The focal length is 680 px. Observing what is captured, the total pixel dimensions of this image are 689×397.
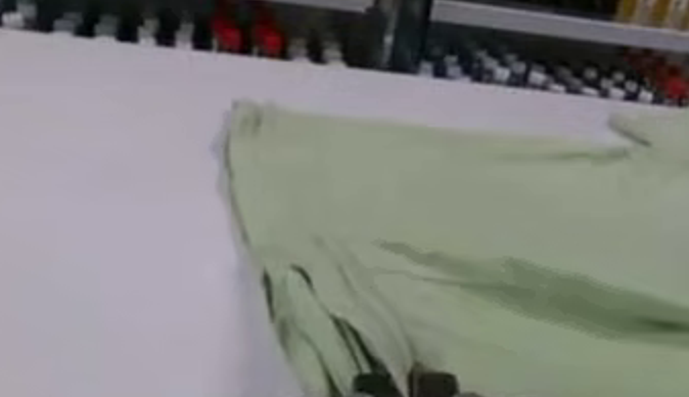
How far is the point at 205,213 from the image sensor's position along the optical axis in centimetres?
34.7

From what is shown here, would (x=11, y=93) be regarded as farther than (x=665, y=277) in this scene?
Yes

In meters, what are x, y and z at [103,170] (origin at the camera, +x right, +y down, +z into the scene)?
(-0.130, -0.015, 0.368)

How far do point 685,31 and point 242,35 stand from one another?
3.065 ft

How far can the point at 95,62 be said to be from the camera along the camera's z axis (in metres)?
0.494

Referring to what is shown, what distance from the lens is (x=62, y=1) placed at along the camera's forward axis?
4.501 feet

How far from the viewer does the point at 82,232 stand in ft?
1.042

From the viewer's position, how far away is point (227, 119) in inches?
17.53

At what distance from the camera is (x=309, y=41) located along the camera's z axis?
145.6 centimetres

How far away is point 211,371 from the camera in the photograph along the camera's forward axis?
0.256m

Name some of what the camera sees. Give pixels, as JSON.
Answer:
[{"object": "shirt", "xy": [628, 285]}]

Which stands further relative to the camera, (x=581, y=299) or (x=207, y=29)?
(x=207, y=29)

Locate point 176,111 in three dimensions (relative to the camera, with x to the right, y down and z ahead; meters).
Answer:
(-0.110, -0.057, 0.448)

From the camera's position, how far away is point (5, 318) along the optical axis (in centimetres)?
26.2

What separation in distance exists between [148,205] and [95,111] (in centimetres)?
11.6

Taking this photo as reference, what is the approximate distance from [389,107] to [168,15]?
1040 mm

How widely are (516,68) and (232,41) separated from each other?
0.610m

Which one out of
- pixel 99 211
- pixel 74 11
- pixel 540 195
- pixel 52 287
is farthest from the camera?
pixel 74 11
